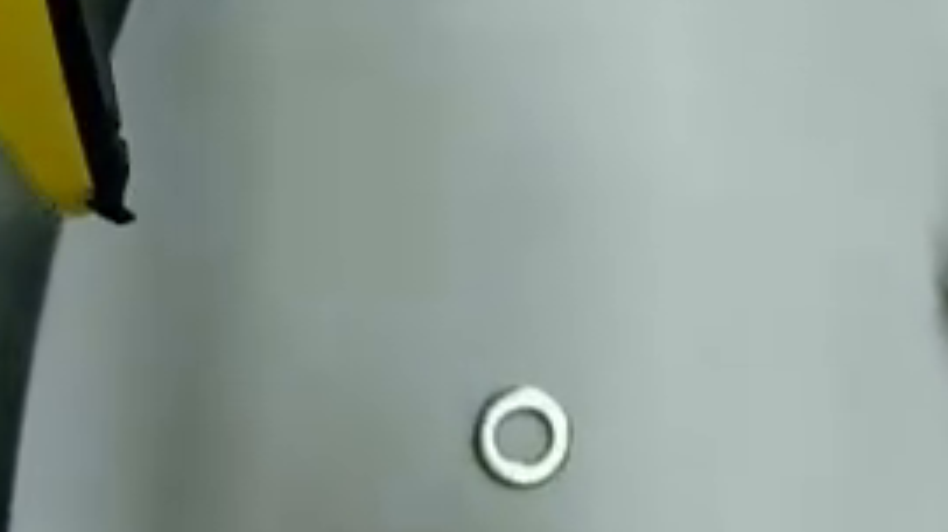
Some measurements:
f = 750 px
From the look of it, the small washer near <522, 404> is 14.3 cm from the camera.
A grasp on the small washer near <522, 404> requires a jaw opening of about 1.8 cm.
